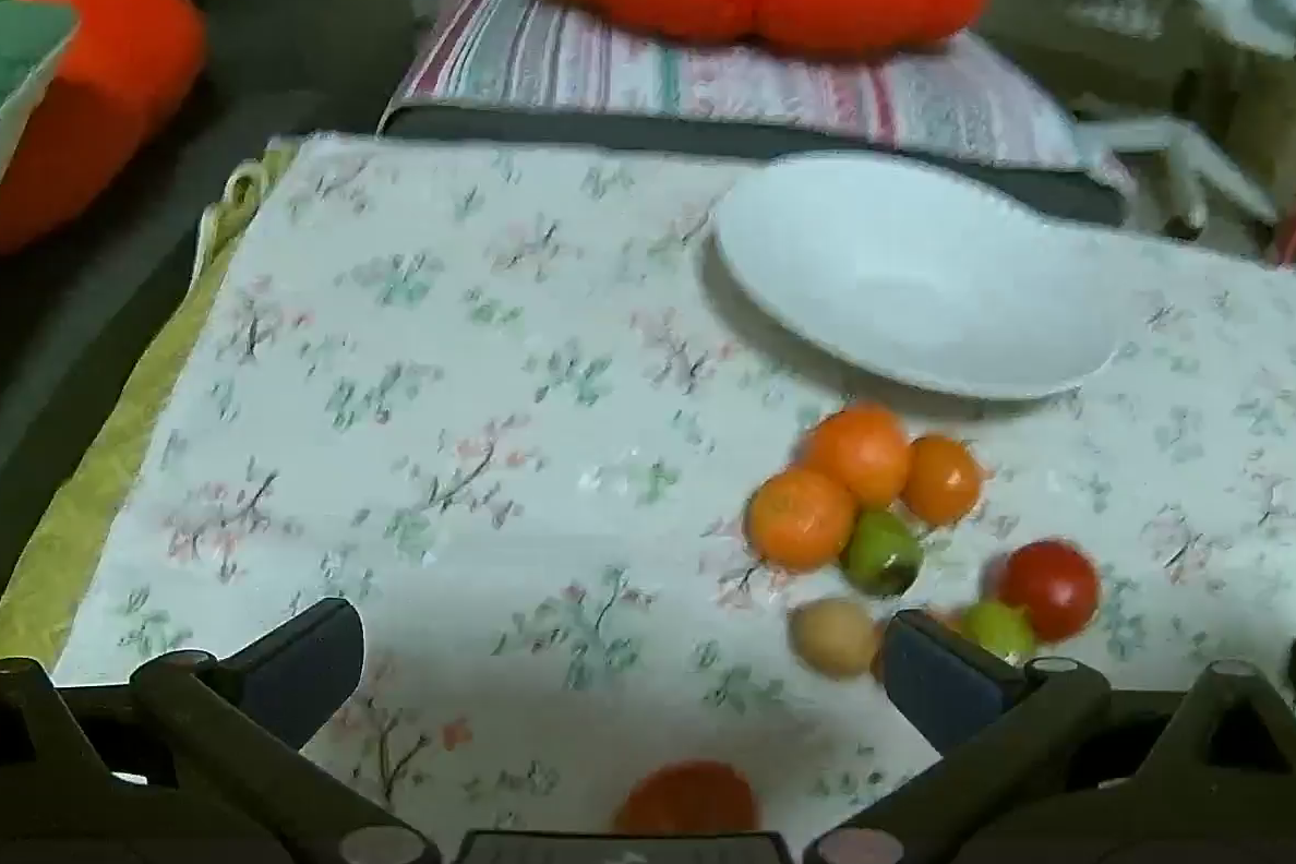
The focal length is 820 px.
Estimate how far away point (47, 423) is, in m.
0.317
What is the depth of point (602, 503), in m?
0.286
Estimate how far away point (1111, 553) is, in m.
0.235
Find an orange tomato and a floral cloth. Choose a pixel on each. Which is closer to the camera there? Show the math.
Orange tomato: at (862, 448), depth: about 25.8 cm
Floral cloth: at (480, 394), depth: about 34.2 cm
Depths: 25.8 < 34.2
Closer: orange tomato
